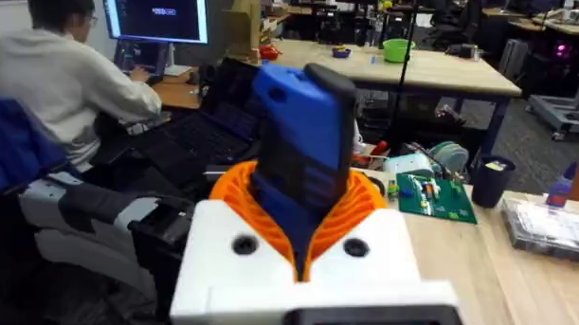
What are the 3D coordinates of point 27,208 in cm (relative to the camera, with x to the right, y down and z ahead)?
(-33.9, 6.0, 44.7)

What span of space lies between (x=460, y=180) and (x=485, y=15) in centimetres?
561.1

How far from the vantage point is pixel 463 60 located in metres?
2.660

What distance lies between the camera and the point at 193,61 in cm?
214.9

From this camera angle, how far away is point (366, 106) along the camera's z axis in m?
3.127

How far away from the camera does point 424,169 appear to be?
961 millimetres

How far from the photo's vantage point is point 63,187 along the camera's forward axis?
0.448 m

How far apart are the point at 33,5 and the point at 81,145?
601 millimetres

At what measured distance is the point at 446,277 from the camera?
0.613 meters

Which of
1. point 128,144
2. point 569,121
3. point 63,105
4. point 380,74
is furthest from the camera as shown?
point 569,121

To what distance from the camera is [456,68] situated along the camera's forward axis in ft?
8.022

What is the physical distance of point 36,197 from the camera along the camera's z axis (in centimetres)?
43.5

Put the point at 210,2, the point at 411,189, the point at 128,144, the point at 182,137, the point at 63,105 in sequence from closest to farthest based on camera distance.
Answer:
the point at 411,189, the point at 182,137, the point at 63,105, the point at 128,144, the point at 210,2

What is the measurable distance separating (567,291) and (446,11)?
6.591 meters

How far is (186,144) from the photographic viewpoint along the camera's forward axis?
3.317 ft

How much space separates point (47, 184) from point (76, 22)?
1296 millimetres

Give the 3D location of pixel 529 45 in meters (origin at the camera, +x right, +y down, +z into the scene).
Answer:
(3.321, -1.620, 4.770)

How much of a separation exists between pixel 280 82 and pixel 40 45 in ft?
5.135

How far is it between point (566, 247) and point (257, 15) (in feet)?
7.250

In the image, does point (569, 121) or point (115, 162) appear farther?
point (569, 121)

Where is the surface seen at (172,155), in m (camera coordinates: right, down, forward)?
(-0.330, -0.019, 0.978)

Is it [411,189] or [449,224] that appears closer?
[449,224]

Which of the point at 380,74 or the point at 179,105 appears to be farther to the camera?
the point at 380,74
